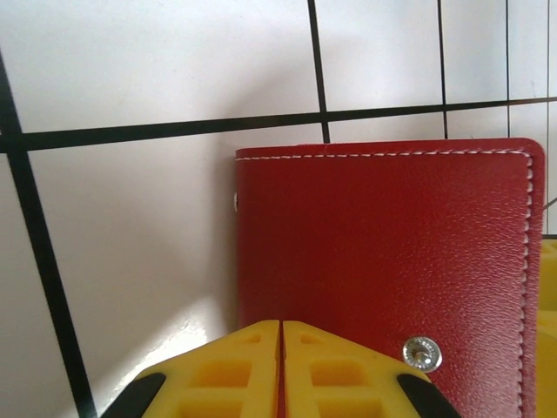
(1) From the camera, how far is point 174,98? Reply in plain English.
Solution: The z-distance from the camera to point 174,98 is 9.8 cm.
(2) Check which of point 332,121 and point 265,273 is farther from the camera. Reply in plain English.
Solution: Comparing point 332,121 with point 265,273, the object at greater depth is point 332,121.
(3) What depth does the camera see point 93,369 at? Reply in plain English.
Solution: From the look of it, point 93,369 is 8.9 cm from the camera.
